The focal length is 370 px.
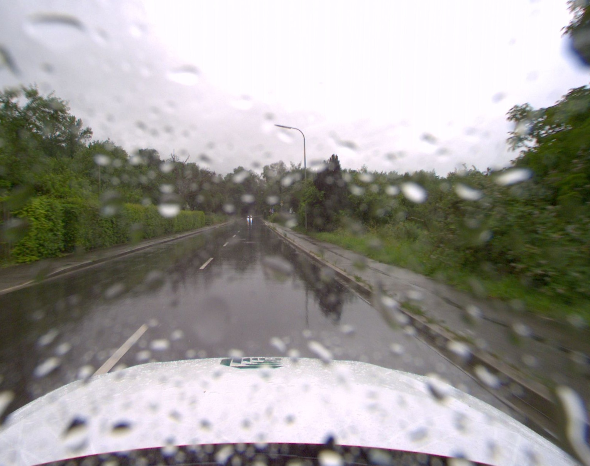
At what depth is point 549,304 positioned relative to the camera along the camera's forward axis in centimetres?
610

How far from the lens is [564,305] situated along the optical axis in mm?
5948

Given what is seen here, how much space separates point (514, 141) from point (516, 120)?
798mm

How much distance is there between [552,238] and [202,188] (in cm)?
6167

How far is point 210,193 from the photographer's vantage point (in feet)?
212

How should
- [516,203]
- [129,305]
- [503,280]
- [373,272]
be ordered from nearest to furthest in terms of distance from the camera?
1. [129,305]
2. [503,280]
3. [516,203]
4. [373,272]

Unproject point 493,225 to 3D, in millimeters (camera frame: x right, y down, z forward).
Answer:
(3943, -181, 8258)

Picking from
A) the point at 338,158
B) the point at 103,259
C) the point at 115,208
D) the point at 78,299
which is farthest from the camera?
the point at 338,158

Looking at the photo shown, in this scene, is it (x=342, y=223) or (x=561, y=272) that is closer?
(x=561, y=272)

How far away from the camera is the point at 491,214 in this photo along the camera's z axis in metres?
8.52

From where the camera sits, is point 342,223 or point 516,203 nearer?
point 516,203

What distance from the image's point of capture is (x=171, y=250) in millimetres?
30488

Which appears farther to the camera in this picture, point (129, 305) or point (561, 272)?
point (561, 272)

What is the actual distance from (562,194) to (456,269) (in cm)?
240

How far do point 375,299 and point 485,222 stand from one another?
3.16 metres

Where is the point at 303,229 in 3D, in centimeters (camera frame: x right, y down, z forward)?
(44, -33, 3230)

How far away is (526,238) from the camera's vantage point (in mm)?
7486

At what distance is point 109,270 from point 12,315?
686 centimetres

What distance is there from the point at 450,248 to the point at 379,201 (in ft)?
56.0

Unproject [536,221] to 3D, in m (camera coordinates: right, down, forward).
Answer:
(4.55, -0.25, 7.92)

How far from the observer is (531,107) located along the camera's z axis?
1040 centimetres

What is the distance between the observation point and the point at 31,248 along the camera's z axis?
10932 millimetres

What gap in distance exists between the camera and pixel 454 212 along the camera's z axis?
36.3 feet
